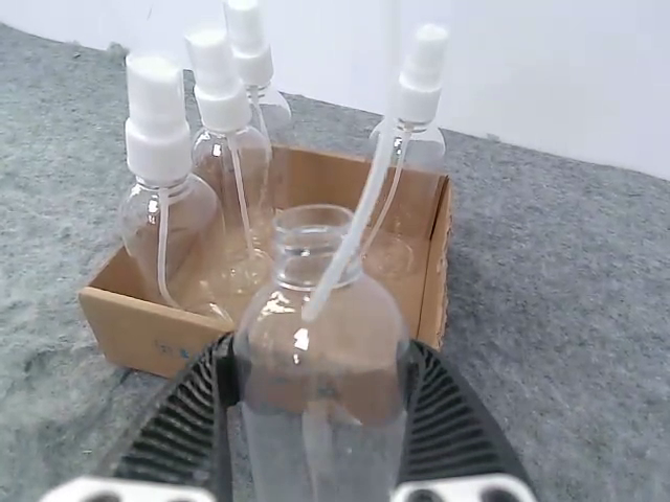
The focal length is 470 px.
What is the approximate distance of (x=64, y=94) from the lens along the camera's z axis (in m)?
0.433

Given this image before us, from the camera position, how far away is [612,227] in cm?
34.4

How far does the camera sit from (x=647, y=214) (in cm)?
35.7

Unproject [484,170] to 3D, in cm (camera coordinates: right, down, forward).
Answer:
(11.3, -6.7, 38.4)

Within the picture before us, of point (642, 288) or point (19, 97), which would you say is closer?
point (642, 288)

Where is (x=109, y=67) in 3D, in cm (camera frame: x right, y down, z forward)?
(-23.9, -18.8, 48.0)

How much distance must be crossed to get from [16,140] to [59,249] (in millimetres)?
148

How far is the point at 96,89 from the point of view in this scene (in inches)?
17.53

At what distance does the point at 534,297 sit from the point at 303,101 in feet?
1.099

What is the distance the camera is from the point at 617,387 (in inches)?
9.83

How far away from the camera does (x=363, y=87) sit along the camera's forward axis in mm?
499

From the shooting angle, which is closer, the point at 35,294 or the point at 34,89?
the point at 35,294

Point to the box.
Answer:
(127,315)

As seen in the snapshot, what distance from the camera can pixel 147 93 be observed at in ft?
0.613

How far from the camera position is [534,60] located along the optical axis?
0.428 m

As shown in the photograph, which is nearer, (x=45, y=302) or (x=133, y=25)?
(x=45, y=302)

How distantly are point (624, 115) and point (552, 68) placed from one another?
3.07 inches
